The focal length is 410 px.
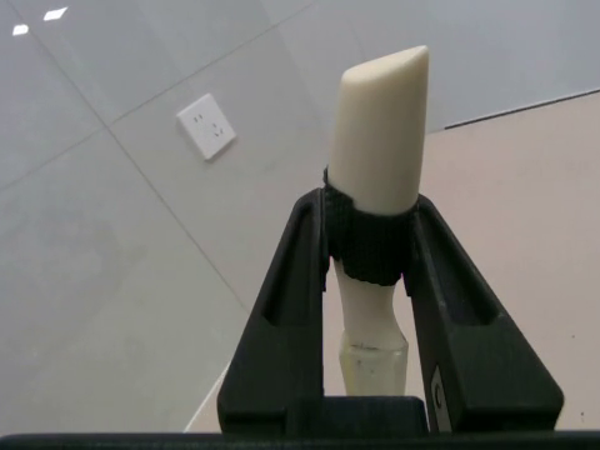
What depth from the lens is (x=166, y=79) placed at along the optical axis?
68.7 cm

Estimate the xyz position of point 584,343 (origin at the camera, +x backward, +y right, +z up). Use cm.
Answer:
(-40.1, 30.2, -12.6)

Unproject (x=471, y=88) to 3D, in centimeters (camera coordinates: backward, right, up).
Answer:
(-164.5, 72.3, 57.4)

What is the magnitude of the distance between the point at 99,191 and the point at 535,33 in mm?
1668

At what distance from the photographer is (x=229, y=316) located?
70.3 centimetres

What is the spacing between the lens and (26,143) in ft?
1.692

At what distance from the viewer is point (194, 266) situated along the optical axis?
0.666 m

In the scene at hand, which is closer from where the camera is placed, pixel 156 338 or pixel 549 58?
pixel 156 338

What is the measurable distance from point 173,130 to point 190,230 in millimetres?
165

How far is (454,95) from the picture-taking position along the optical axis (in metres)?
1.671

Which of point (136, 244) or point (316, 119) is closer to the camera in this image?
point (136, 244)

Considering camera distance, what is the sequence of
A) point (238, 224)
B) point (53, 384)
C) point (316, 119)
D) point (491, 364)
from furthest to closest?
point (316, 119) → point (238, 224) → point (53, 384) → point (491, 364)

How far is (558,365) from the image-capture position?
1.299 ft

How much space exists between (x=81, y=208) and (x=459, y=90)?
5.115ft

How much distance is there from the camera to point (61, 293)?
0.514 m

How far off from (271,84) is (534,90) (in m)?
1.307

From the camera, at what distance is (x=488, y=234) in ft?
2.031

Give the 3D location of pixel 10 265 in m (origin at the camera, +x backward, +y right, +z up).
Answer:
(-0.480, -0.321, -0.046)

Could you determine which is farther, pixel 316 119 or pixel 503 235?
pixel 316 119

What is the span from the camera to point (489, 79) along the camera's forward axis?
161.9cm

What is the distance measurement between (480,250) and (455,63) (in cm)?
127.1

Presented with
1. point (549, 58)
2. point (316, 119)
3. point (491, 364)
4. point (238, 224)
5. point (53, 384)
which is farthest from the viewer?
point (549, 58)

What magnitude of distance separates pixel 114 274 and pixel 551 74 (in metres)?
1.770
